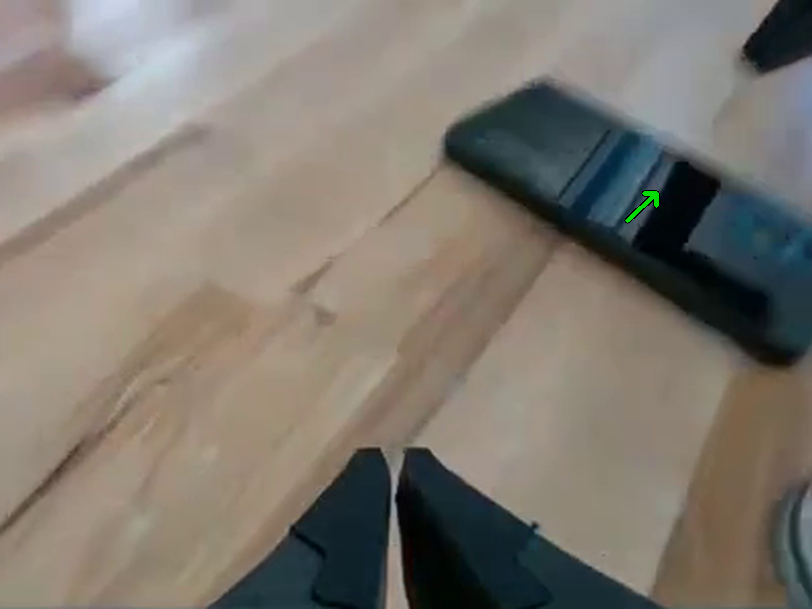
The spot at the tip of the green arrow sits 20 cm from the gripper's fingertips.
